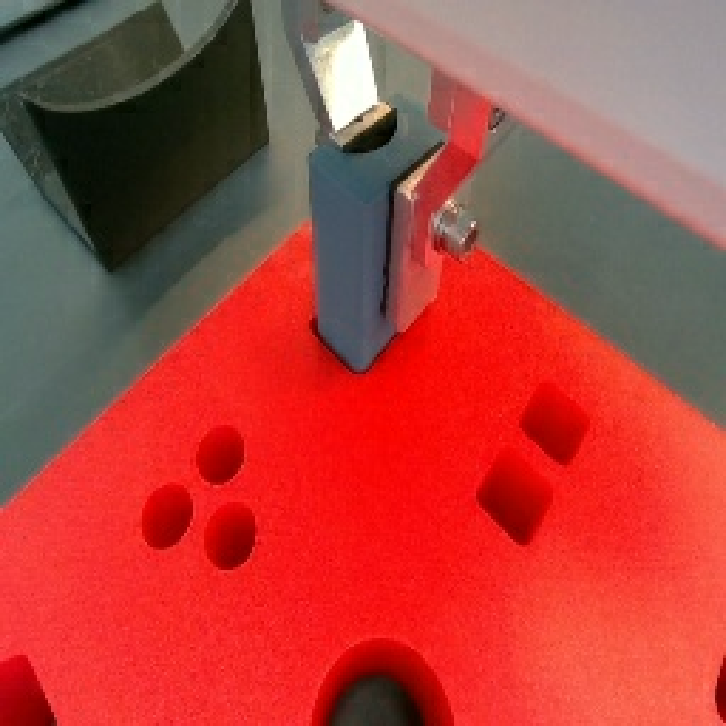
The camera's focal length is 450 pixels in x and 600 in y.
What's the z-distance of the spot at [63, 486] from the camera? Around 5.3 in.
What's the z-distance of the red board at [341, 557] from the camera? Around 4.9 in.
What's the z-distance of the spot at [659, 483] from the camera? Around 5.2 in.
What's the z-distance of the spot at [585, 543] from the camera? Around 4.9 in.
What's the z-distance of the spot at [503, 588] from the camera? Around 4.7 in.
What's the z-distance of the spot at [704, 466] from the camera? Around 5.3 in.
